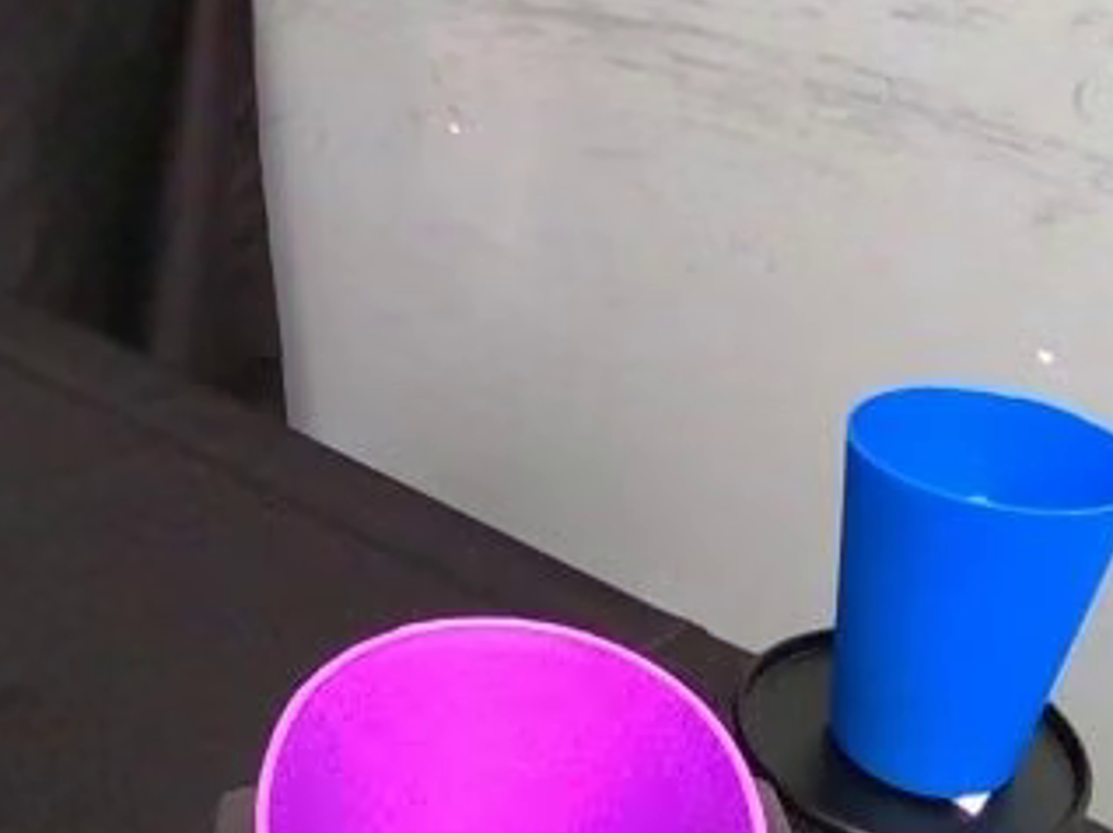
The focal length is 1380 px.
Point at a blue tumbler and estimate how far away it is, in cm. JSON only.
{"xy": [971, 540], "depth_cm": 28.3}
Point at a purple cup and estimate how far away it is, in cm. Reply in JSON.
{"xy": [512, 831], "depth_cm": 16.9}
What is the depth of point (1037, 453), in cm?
33.0
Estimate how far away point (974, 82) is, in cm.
66.9
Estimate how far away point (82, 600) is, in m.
0.544
